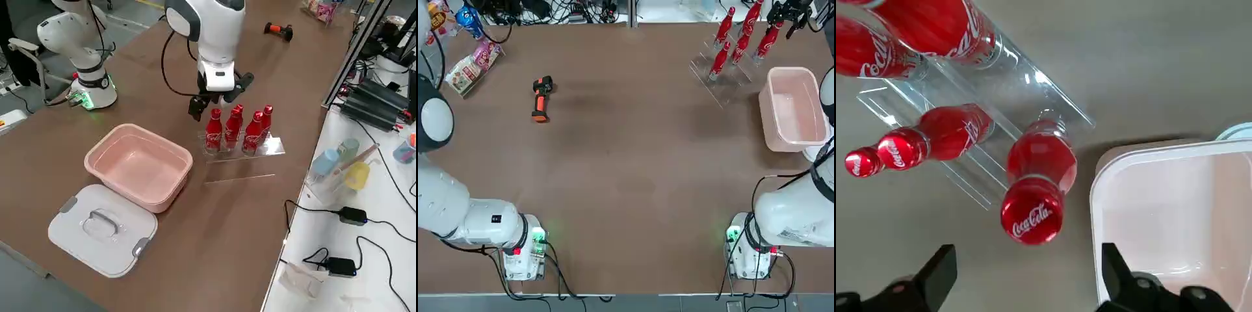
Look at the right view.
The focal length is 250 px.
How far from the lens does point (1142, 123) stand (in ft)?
1.371

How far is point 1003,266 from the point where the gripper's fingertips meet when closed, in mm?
400

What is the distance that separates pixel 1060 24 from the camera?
1.261 ft

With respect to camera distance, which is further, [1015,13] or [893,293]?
[1015,13]

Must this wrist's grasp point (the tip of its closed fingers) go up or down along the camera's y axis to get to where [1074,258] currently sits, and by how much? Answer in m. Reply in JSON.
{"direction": "down", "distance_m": 0.147}

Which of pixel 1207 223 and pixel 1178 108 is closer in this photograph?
pixel 1178 108

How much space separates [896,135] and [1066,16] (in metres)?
0.321

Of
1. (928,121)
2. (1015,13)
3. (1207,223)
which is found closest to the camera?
(928,121)

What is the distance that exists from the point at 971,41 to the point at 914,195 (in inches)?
15.38

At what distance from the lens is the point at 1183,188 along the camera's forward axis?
1.439 ft

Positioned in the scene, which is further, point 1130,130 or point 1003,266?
point 1003,266

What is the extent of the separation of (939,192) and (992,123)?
8.53 inches

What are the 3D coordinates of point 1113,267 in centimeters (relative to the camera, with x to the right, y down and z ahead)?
(3.1, 4.9, 11.1)

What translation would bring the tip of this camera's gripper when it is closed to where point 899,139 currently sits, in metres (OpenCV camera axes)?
(-0.089, -0.066, 0.011)

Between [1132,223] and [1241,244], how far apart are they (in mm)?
160

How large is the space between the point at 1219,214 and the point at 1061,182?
0.409 metres

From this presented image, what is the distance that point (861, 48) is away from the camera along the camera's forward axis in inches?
8.60

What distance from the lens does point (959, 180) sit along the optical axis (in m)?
0.465

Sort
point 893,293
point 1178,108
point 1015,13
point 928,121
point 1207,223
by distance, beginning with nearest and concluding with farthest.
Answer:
point 893,293 < point 928,121 < point 1015,13 < point 1178,108 < point 1207,223

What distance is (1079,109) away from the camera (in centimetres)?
41.8

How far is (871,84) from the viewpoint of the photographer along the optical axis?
426mm

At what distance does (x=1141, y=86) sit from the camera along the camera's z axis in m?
0.402

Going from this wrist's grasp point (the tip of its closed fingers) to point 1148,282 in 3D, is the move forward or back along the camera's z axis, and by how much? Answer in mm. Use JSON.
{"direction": "back", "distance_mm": 61}

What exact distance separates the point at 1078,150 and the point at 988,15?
0.258 metres

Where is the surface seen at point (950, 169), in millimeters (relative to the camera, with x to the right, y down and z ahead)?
(-172, 22, 460)

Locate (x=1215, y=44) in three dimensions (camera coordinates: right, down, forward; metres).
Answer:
(0.260, -0.172, 0.379)

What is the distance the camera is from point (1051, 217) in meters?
0.109
